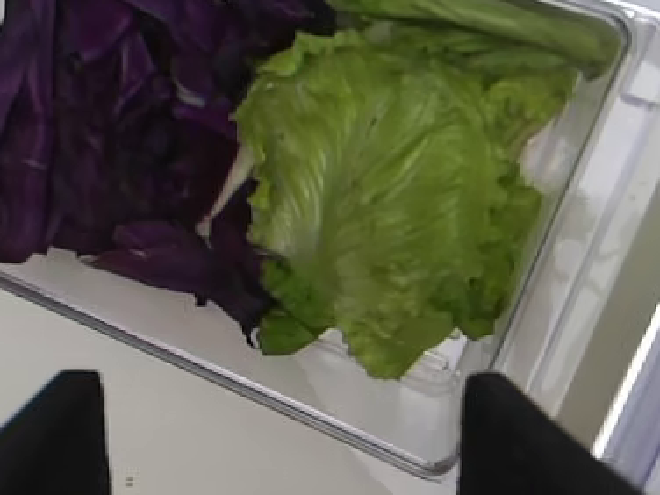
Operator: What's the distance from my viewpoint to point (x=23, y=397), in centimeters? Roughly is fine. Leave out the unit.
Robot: 32
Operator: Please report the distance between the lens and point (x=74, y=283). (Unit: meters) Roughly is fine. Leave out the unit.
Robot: 0.31
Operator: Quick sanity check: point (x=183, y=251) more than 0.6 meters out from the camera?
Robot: No.
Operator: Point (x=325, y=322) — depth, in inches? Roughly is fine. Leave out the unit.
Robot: 11
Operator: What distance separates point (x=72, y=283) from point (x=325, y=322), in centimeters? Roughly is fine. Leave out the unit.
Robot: 10
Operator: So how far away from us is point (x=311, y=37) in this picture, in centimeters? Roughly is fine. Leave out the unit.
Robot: 24
